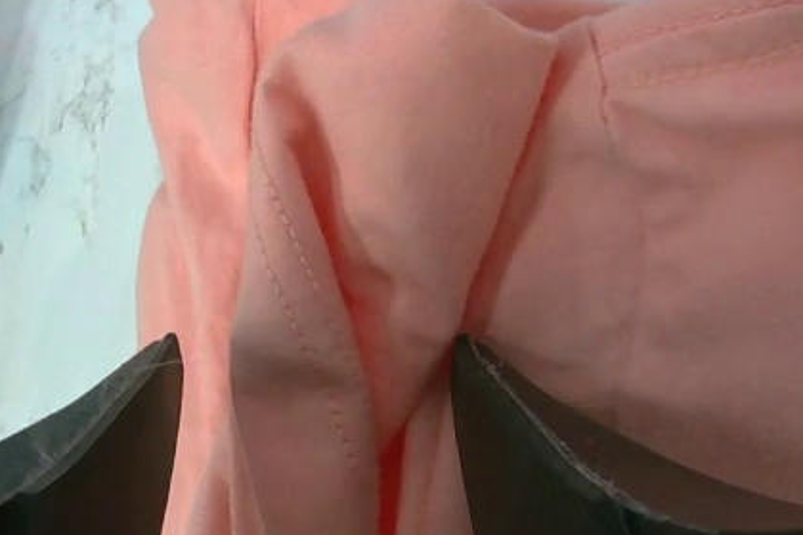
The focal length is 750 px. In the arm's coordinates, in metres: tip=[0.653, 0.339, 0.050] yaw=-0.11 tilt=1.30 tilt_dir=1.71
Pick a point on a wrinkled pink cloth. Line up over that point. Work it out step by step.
Wrinkled pink cloth: pixel (670, 197)
Where the gripper would land: (315, 360)
Offset right in the picture ~ 0.066 m
Offset up in the picture ~ 0.020 m
Picture right, in the arm's axes = (cos(yaw), sin(yaw)) = (cos(-0.11), sin(-0.11)) = (0.994, -0.110)
Picture up, in the arm's axes = (-sin(yaw), cos(yaw)) = (0.110, 0.994)
Move = offset right * picture right + offset up * picture up = 0.066 * (0.994, -0.110) + 0.020 * (0.110, 0.994) = (0.068, 0.013) m
Goal = tip + move = (0.653, 0.339) + (0.068, 0.013) = (0.721, 0.352) m
Distance to move = sqrt(0.068**2 + 0.013**2) = 0.069 m
Lined up before moving (within 0.02 m)? 0.069 >= 0.02, so no
